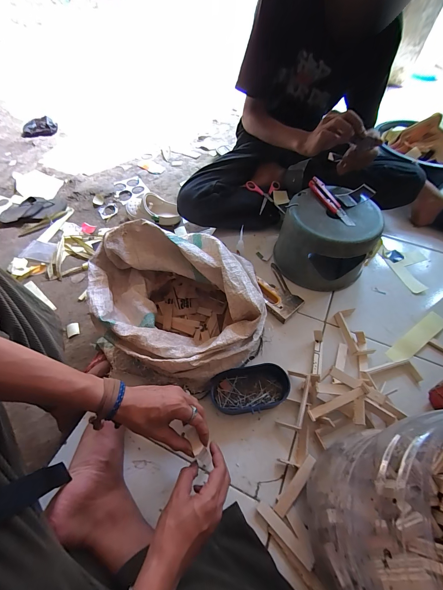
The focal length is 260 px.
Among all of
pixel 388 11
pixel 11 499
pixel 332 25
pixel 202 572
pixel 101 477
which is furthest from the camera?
pixel 332 25

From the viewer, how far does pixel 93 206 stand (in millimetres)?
1123

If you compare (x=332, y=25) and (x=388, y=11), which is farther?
(x=332, y=25)

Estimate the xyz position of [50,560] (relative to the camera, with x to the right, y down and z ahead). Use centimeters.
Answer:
(-19.4, 30.2, 29.6)

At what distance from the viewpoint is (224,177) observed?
78.8 cm

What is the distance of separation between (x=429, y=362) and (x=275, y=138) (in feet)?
2.234

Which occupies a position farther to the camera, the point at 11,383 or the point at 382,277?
the point at 382,277

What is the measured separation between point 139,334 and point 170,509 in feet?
0.886

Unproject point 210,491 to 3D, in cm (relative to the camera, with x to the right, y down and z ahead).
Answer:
(-1.5, 26.5, 35.2)

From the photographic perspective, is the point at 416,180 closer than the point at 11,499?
No

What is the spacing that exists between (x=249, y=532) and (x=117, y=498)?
0.219 m

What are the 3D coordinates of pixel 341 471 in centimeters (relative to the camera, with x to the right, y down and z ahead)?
(16.1, 23.7, 34.9)

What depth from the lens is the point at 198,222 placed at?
2.653 feet

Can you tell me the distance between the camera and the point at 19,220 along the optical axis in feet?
3.487

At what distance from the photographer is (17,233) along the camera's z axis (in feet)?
3.400

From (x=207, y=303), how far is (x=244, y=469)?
0.364m

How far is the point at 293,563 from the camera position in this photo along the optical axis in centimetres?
39.9

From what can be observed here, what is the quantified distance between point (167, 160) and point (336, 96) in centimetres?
76.1

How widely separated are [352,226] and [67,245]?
988 millimetres

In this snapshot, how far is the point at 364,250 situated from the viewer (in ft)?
1.952

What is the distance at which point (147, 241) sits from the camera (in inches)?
23.60

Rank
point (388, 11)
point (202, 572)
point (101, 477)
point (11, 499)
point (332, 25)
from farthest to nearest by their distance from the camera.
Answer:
point (332, 25) → point (388, 11) → point (101, 477) → point (202, 572) → point (11, 499)

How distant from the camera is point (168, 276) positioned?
2.483 ft
